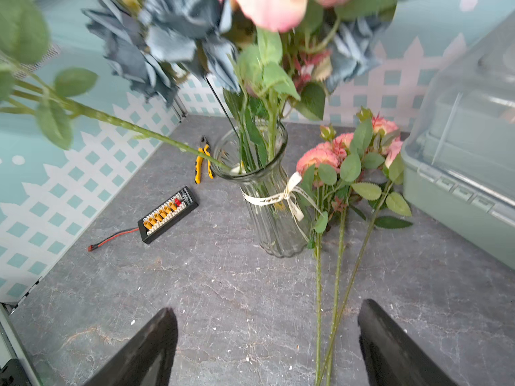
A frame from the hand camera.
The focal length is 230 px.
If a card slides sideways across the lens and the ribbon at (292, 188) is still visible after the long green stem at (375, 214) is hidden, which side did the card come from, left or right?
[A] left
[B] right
B
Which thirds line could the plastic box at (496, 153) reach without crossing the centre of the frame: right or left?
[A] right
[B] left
A
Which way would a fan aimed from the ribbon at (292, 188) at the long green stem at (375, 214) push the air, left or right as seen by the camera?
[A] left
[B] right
B
